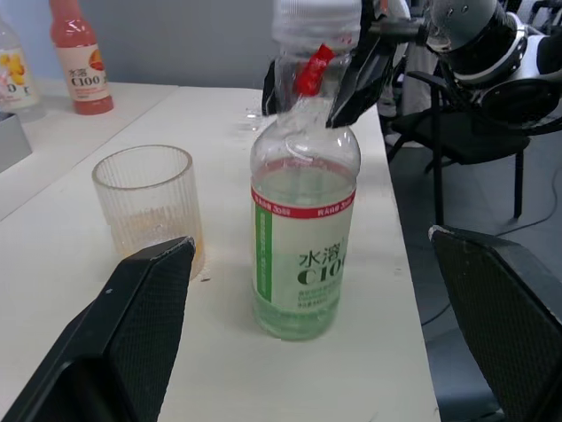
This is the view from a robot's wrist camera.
Point x=532, y=332 — depth? Use centimetres. Answer: Approx. 6.2 cm
Am I right that point x=110, y=169 is closer to the camera than point x=142, y=407, or not? Return a boolean. Answer: False
Seen from the camera, which is farther off, point x=512, y=42 or point x=320, y=137? Answer: Point x=512, y=42
What is the depth value of point x=271, y=253? Use centimetres. Answer: Approx. 20.3 cm
Camera distance of point x=510, y=339? Use centimetres. Answer: Approx. 6.7 cm
Find the real distance, not the image one, between point x=512, y=42 and point x=110, y=169. Use centimetres. Answer: Approx. 33.3 cm
